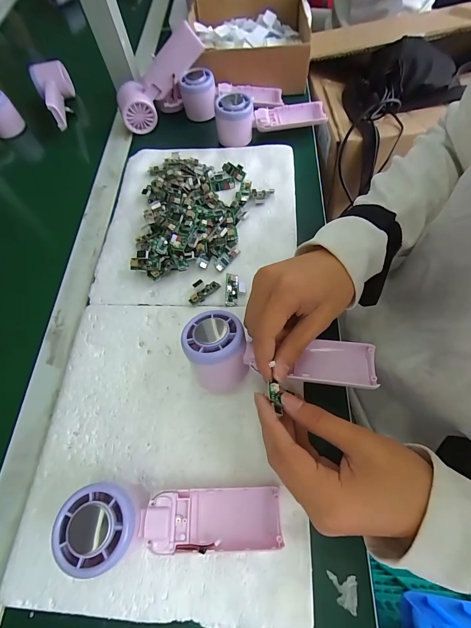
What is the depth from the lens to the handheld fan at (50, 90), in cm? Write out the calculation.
Edge pixels: (34, 64), (66, 129)
Physical size across the view ≈ 12.5 cm
Size in pixels = √((66 - 34)² + (129 - 64)²) = 72 px
Focal length ≈ 300 px
Depth = focal length × physical size / size in pixels = 300 × 12.5 / 72 = 52.1 cm
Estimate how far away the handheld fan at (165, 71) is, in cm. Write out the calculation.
Edge pixels: (189, 25), (125, 126)
Physical size across the view ≈ 18.6 cm
Size in pixels = √((189 - 125)² + (126 - 25)²) = 120 px
Depth = focal length × physical size / size in pixels = 300 × 18.6 / 120 = 46.5 cm
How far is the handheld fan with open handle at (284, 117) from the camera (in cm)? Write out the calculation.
Edge pixels: (215, 123), (324, 112)
Physical size across the view ≈ 16.5 cm
Size in pixels = √((324 - 215)² + (123 - 112)²) = 110 px
Depth = focal length × physical size / size in pixels = 300 × 16.5 / 110 = 45.0 cm
